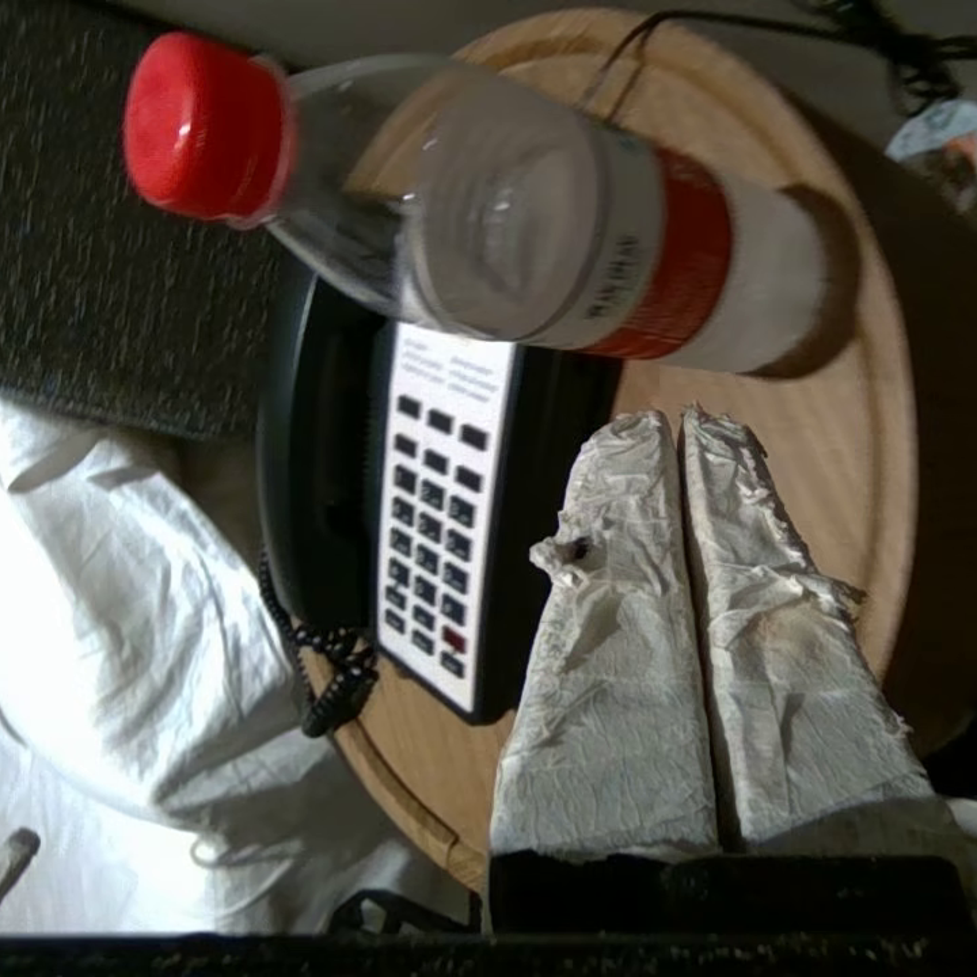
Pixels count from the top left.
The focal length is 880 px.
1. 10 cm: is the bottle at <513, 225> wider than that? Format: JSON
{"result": false}
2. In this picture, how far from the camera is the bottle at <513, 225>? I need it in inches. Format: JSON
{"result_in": 7.8}
